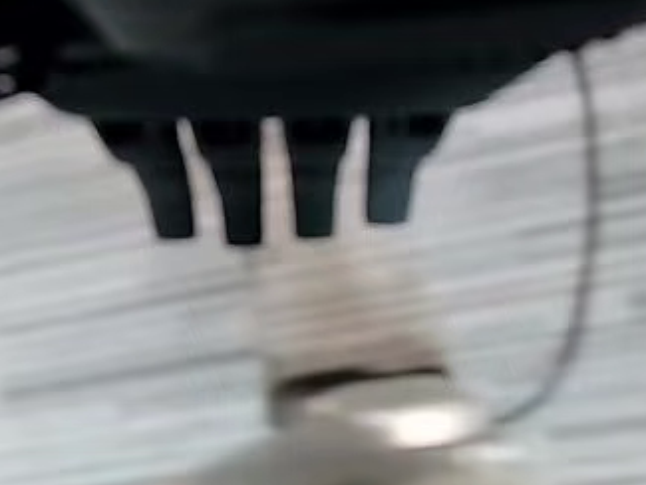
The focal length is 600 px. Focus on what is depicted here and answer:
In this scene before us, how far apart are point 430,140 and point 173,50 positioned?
0.063 m

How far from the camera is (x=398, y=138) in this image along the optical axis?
116 millimetres

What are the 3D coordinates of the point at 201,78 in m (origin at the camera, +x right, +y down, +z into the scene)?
(-0.015, -0.020, 0.074)

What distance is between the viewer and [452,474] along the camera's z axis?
0.230 m

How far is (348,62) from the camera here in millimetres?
73

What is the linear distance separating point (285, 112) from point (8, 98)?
3.5 cm

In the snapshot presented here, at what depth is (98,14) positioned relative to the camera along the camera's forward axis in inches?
2.38

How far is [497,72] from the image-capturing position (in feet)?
0.246

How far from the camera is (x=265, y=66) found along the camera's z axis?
0.234ft

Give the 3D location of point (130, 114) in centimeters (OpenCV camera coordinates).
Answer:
(-2.7, -1.8, 8.3)

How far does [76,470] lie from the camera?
80.1 cm

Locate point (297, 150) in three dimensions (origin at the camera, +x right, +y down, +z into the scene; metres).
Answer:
(-0.005, -0.019, 0.124)

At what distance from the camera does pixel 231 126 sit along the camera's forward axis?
10.9 cm

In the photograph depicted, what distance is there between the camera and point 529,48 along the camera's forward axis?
6.7cm
